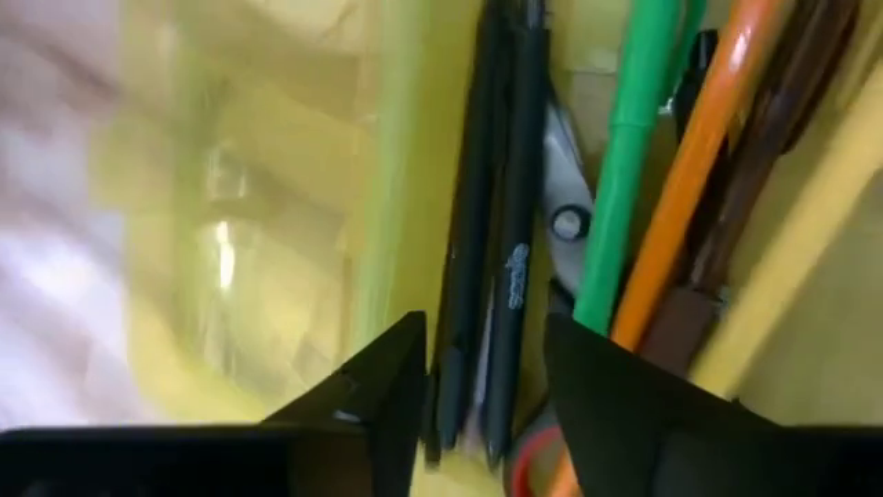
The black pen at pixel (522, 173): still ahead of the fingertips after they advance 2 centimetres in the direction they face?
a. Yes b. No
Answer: a. Yes
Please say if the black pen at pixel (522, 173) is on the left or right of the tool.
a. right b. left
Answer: a. right
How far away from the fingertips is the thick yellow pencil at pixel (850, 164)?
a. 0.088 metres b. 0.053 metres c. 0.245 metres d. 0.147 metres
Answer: a. 0.088 metres
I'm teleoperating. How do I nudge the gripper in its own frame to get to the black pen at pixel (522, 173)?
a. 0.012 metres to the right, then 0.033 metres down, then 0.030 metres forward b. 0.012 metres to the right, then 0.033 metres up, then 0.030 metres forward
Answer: b. 0.012 metres to the right, then 0.033 metres up, then 0.030 metres forward
